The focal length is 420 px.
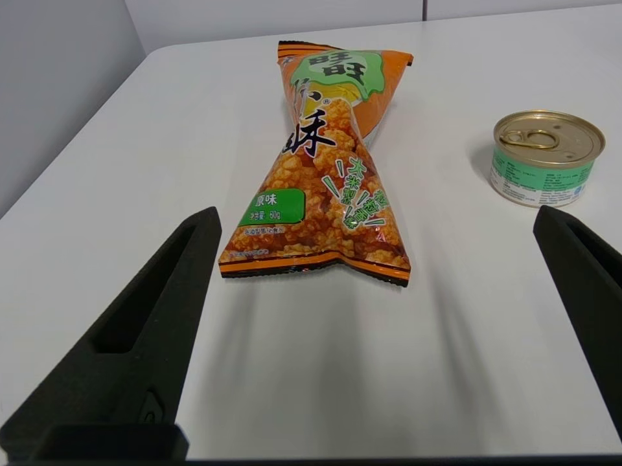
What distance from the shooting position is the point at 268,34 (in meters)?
0.58

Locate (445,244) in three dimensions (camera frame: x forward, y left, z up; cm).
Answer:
(24.3, -8.1, -0.7)

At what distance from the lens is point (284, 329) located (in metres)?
0.22

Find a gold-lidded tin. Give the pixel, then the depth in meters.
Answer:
(545,157), 0.239 meters

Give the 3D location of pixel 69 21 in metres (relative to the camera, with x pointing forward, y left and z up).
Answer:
(0.444, 0.240, 0.213)

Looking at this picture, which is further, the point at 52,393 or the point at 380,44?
the point at 380,44

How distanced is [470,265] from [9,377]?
24.6 centimetres

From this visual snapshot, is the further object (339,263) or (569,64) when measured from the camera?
(569,64)

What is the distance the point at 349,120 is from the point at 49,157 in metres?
0.31

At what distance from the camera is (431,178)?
294mm

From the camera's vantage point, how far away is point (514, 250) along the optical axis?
23.2cm

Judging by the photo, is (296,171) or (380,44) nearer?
(296,171)

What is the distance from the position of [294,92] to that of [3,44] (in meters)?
0.26

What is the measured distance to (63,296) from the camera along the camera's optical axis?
0.850ft

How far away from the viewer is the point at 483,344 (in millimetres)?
192

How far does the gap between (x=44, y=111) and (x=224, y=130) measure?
0.534 feet

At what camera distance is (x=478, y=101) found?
0.37 m

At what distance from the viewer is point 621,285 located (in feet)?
0.27
